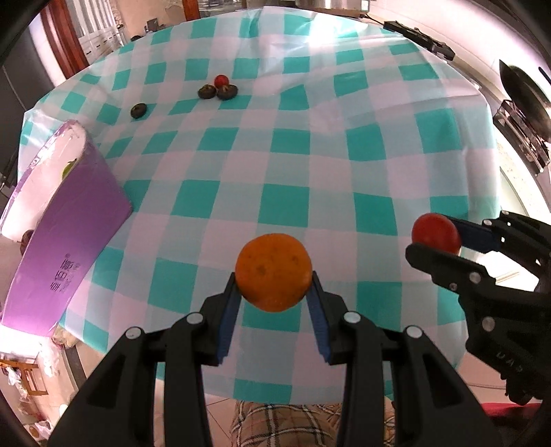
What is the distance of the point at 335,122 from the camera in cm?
29.1

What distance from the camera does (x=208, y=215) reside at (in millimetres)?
237

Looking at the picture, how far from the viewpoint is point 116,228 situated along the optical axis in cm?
22.9

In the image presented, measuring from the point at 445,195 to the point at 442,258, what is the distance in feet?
0.64

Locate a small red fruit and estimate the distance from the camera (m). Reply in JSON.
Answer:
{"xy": [221, 80], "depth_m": 0.343}

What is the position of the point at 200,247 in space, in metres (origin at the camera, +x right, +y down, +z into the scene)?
(-0.080, 0.022, 0.219)

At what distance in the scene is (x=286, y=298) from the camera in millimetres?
88

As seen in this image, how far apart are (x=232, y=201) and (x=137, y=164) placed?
0.20 meters

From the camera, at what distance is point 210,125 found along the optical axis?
1.038 feet

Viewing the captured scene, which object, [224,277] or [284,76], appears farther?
[284,76]

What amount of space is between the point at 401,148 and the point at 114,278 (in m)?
0.41

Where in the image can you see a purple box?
(69,220)

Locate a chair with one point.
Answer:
[30, 375]

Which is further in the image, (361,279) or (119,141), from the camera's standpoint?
(119,141)

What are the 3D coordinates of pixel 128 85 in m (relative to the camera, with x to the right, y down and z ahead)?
(-0.370, -0.360, 0.350)

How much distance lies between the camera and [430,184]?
219mm

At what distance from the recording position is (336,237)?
0.722 ft

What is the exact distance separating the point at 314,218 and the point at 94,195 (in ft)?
0.84

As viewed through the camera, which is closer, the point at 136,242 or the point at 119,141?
the point at 136,242

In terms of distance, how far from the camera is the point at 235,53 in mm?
343
